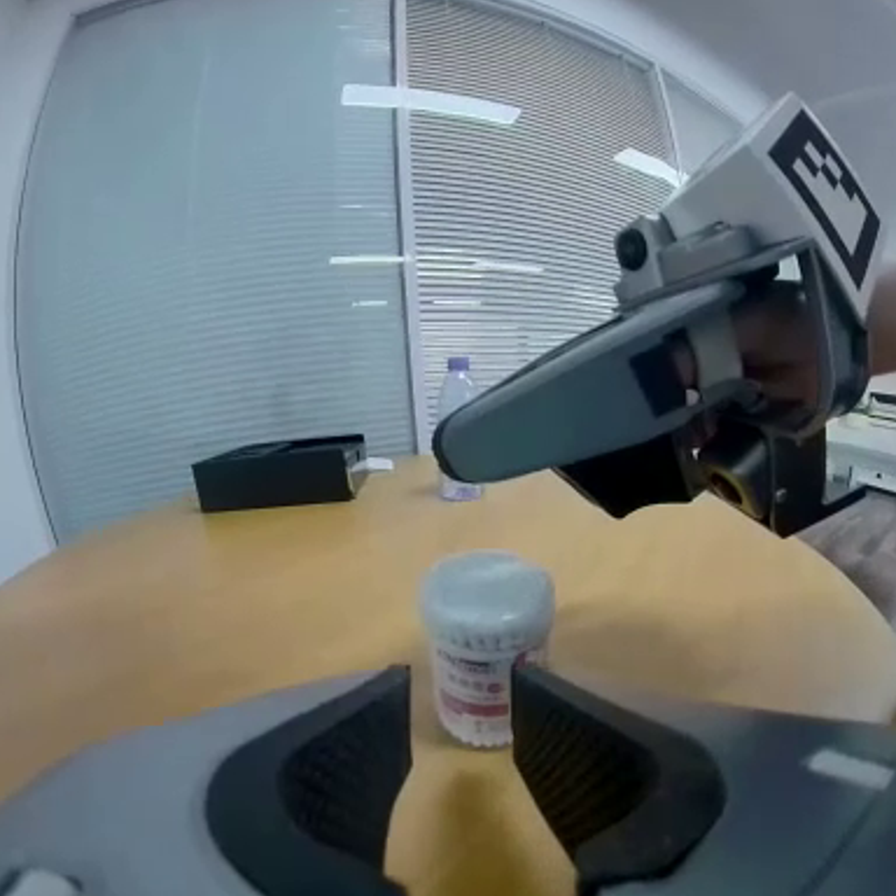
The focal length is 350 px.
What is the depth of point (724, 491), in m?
0.126
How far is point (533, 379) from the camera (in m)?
0.093
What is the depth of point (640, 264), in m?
0.122
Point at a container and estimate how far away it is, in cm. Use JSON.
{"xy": [484, 645], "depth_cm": 12.1}
